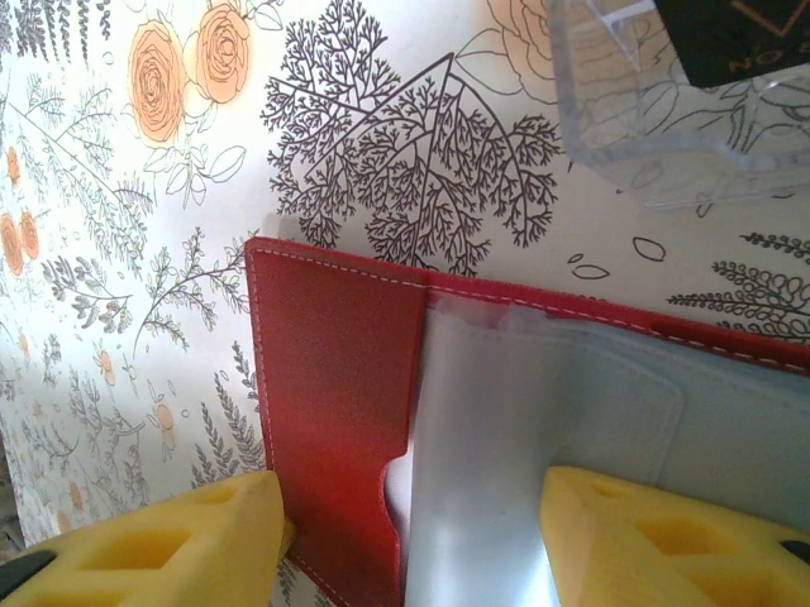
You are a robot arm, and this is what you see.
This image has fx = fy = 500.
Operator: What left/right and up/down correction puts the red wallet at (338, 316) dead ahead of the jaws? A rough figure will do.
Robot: 2 centimetres left, 2 centimetres up
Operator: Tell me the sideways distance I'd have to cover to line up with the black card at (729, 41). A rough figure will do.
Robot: 4 centimetres right
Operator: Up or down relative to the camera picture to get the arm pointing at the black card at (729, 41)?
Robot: up
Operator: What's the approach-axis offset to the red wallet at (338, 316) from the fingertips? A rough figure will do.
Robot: roughly 4 centimetres
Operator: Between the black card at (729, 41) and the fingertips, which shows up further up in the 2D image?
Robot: the black card at (729, 41)
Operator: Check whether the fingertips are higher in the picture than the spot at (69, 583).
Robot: yes
